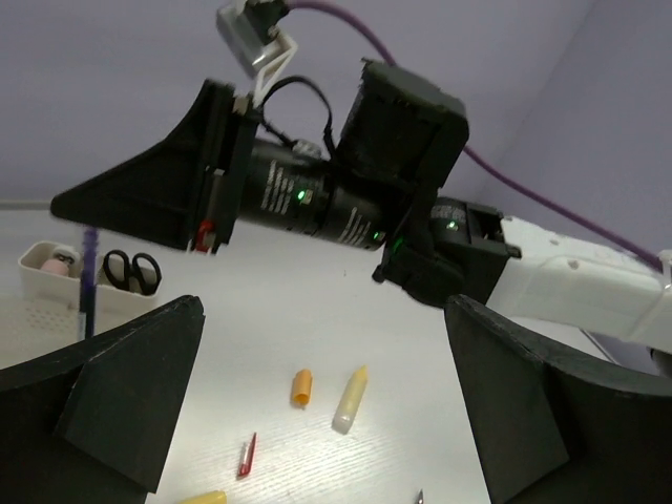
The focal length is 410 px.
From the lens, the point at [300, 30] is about 64.1 centimeters away.
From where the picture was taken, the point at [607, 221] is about 82.9 centimeters away.
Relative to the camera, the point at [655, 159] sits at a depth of 75.0 centimeters.
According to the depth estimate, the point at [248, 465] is 44.4 centimeters from the camera.
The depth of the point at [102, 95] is 59.0 centimeters.
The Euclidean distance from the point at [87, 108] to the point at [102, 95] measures 3.1 centimeters.
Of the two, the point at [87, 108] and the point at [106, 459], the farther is the point at [87, 108].
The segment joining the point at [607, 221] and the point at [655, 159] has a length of 13.9 centimeters.
